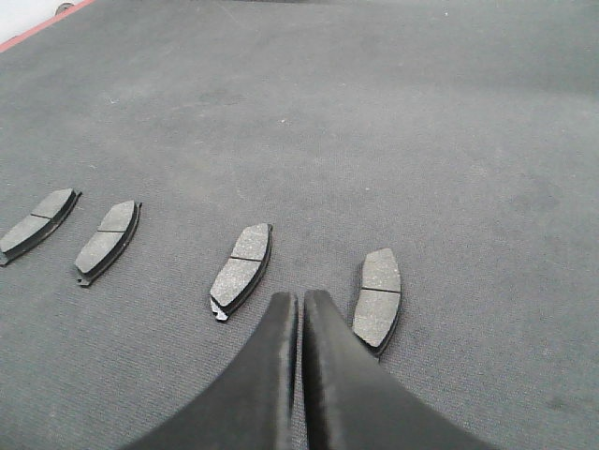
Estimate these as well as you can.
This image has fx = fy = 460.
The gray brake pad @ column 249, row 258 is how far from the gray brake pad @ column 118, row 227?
15 centimeters
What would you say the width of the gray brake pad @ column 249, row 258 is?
4 centimeters
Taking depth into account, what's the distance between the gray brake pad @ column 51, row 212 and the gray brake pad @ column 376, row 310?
37 centimeters
